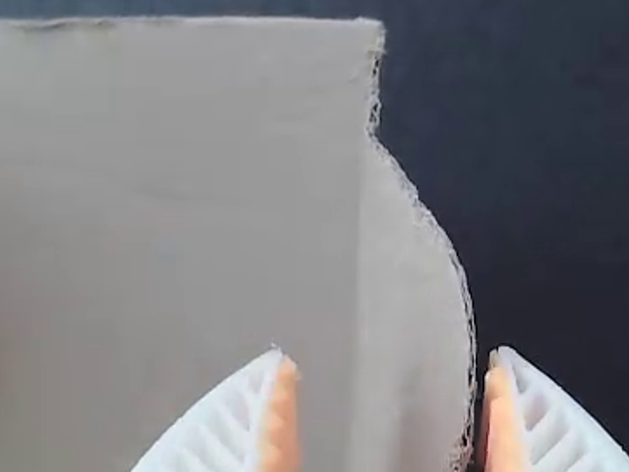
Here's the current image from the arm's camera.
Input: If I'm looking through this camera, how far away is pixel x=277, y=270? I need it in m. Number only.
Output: 0.199
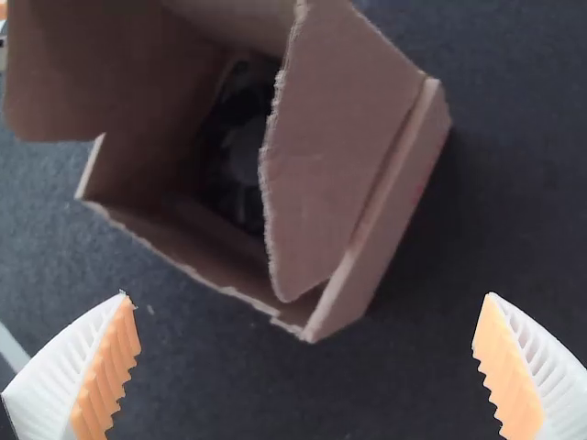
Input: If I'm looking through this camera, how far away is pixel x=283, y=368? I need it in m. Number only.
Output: 0.320
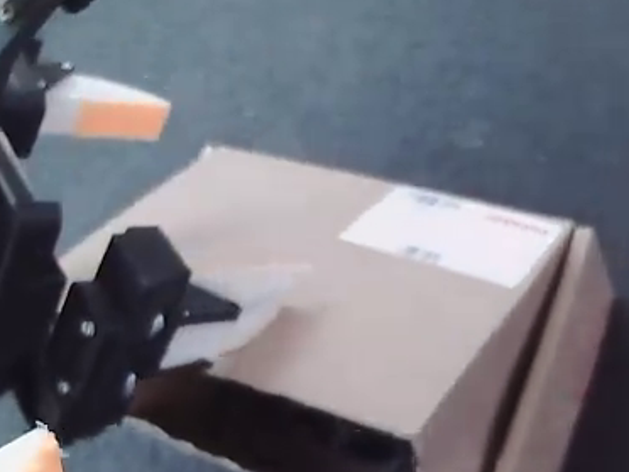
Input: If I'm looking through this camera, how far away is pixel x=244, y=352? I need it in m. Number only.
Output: 0.305
